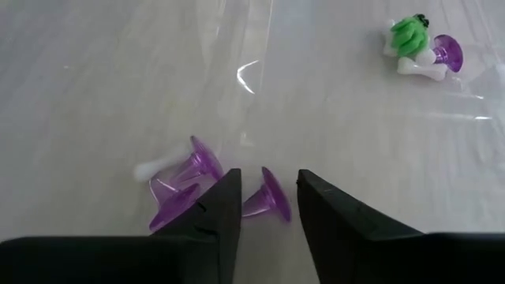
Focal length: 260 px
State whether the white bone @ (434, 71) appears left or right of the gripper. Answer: right
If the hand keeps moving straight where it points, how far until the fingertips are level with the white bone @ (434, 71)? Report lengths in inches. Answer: 1.8 inches
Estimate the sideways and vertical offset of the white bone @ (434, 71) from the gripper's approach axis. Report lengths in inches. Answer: right by 3.4 inches / up by 1.7 inches
